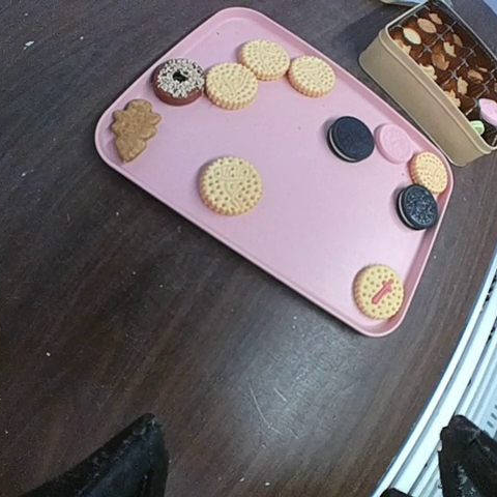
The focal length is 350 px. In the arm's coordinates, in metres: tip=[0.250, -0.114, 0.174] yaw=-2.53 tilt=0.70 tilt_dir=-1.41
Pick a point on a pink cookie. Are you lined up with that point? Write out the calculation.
Pink cookie: pixel (392, 142)
Where the gripper would land if it went straight down: (225, 370)
Gap right in the image ≈ 0.156 m
Gap up in the image ≈ 0.217 m
Image right, in the arm's axes = (cos(yaw), sin(yaw)) = (cos(-2.53), sin(-2.53)) = (-0.819, -0.574)
Image up, in the arm's axes = (-sin(yaw), cos(yaw)) = (0.574, -0.819)
Move = gap right * image right + gap up * image up = 0.156 * (-0.819, -0.574) + 0.217 * (0.574, -0.819) = (-0.003, -0.267) m
Goal = tip + move = (0.250, -0.114) + (-0.003, -0.267) = (0.247, -0.381) m
Length of the move = sqrt((-0.003)^2 + (-0.267)^2) = 0.267 m
Lined up (within 0.02 m)? 0.267 >= 0.02, so no
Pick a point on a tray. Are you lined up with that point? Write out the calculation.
Tray: pixel (324, 222)
Where the gripper would land if it went straight down: (225, 370)
Gap right in the image ≈ 0.080 m
Gap up in the image ≈ 0.122 m
Image right, in the arm's axes = (cos(yaw), sin(yaw)) = (cos(-2.53), sin(-2.53)) = (-0.819, -0.574)
Image up, in the arm's axes = (-sin(yaw), cos(yaw)) = (0.574, -0.819)
Move = gap right * image right + gap up * image up = 0.080 * (-0.819, -0.574) + 0.122 * (0.574, -0.819) = (0.005, -0.146) m
Goal = tip + move = (0.250, -0.114) + (0.005, -0.146) = (0.255, -0.260) m
Length of the move = sqrt(0.005^2 + (-0.146)^2) = 0.146 m
Lined up (within 0.02 m)? 0.146 >= 0.02, so no
